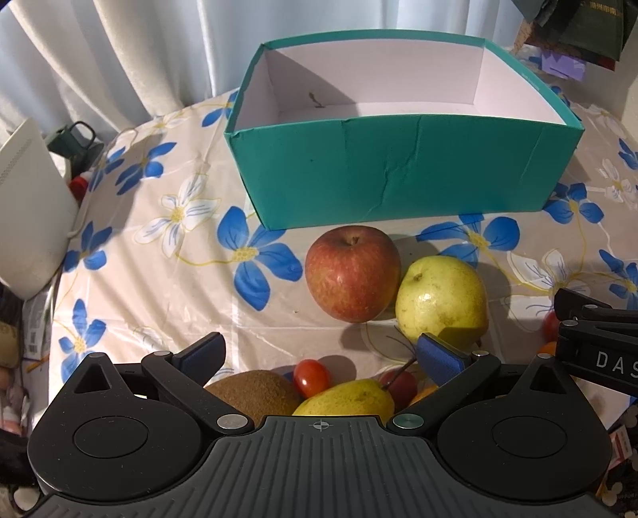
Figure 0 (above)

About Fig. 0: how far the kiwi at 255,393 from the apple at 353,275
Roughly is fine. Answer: 9 centimetres
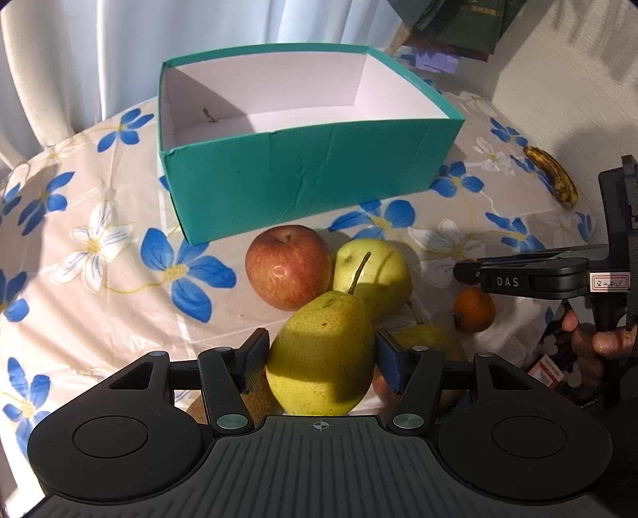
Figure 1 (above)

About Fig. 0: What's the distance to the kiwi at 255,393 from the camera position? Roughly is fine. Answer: 16 centimetres
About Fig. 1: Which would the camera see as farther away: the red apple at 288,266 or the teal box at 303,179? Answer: the teal box
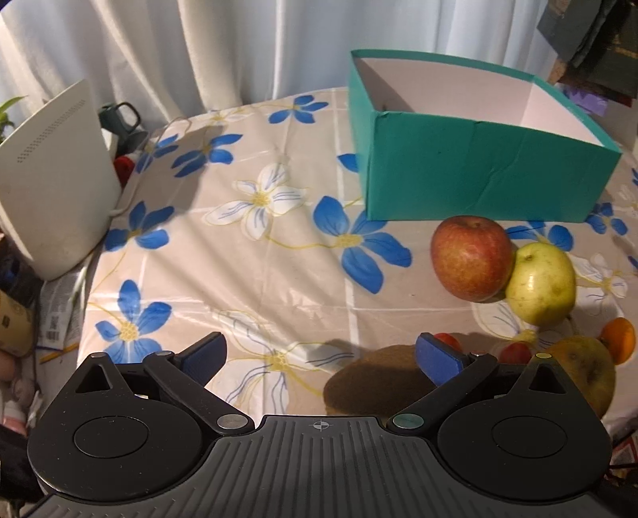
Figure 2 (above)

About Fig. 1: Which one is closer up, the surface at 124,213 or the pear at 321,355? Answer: the pear at 321,355
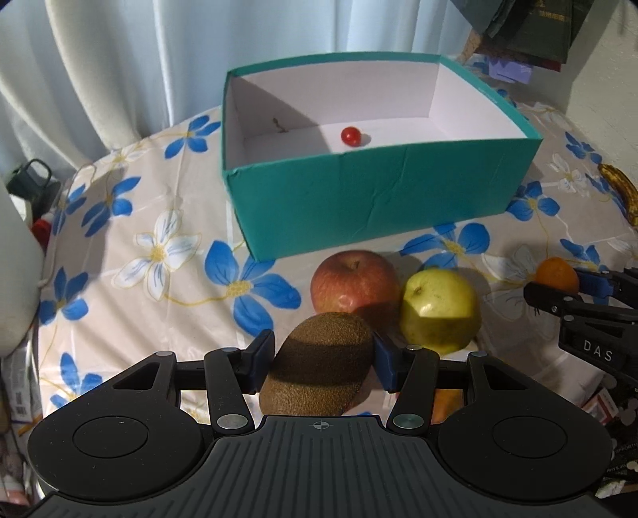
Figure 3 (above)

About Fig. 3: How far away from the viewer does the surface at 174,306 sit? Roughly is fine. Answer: 25 centimetres
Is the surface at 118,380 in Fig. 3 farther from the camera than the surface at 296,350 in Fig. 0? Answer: no
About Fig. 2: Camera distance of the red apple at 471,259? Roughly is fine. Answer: 18 centimetres
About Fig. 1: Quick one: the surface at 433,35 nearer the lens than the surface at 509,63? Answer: yes
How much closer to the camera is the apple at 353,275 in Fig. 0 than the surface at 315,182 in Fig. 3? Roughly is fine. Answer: 3 centimetres
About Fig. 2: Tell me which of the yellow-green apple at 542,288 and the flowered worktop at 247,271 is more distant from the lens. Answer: the flowered worktop
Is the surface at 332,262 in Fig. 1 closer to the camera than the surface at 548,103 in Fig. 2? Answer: yes
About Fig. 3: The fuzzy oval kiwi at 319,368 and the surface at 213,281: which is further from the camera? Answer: the surface at 213,281
